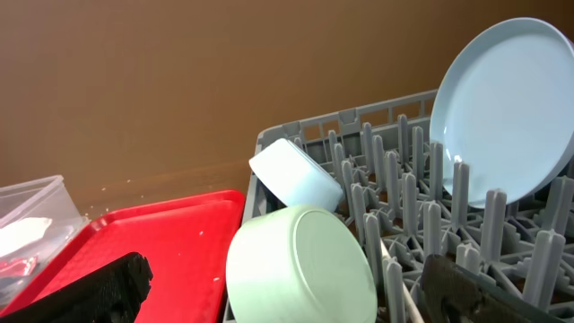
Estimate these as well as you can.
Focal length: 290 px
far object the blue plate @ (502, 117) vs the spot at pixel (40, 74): spot at pixel (40, 74)
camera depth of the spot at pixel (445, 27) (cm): 50.6
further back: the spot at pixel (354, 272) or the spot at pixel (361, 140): spot at pixel (361, 140)
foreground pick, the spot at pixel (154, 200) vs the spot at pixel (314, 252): spot at pixel (314, 252)
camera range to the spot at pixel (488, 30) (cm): 29.8
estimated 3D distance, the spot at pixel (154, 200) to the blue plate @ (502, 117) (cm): 56.7
